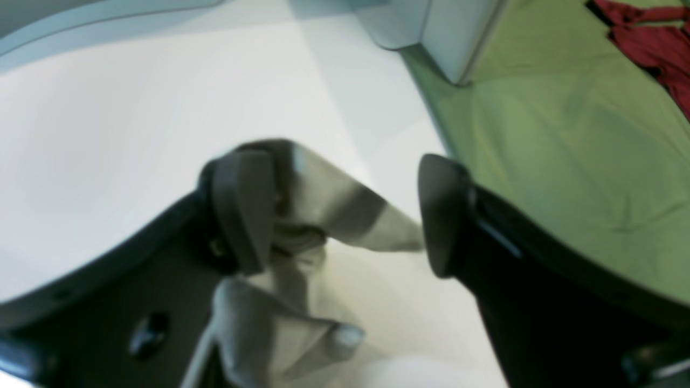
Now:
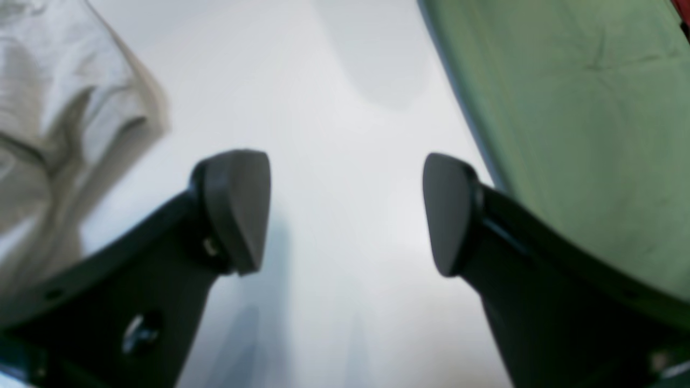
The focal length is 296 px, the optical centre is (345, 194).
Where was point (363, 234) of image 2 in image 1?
out of view
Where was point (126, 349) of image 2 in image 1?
on the gripper
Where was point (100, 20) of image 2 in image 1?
hidden
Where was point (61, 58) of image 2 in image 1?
hidden
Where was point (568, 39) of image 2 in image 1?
[594, 200]
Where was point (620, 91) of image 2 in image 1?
[653, 245]
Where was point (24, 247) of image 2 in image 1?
out of view
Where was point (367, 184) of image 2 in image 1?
[435, 353]
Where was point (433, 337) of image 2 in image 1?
out of view
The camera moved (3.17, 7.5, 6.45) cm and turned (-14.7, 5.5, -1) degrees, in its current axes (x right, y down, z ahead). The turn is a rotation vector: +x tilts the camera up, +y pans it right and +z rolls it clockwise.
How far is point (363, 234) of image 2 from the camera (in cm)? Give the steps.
Match in image 1: out of view, so can't triangulate
Depth ≈ 20.6 cm
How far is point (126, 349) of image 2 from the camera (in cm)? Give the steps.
Match in image 1: it moves with the camera, so can't triangulate
Depth ≈ 5.7 cm
